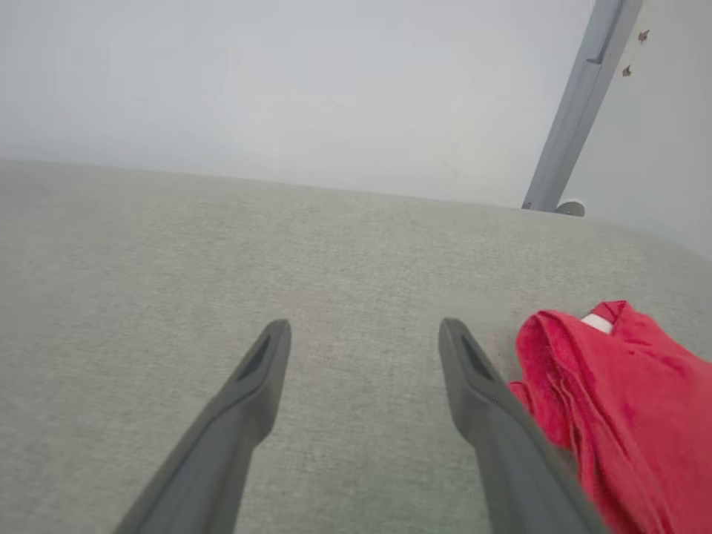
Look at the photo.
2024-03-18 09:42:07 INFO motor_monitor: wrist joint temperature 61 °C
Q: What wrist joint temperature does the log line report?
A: 61 °C
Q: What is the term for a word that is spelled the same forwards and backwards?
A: Such a word is called a palindrome.
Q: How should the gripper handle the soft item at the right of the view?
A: It should pinch a raised fold of the fabric gently and lift it slowly.
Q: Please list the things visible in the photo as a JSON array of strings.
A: ["red fabric item", "grey surface", "white wall or panel", "grey vertical strip", "two gripper fingers"]
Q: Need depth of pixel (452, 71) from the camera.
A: 46 centimeters, roughly.
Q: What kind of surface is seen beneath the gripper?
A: It is a flat, plain grey surface with a finely speckled texture.
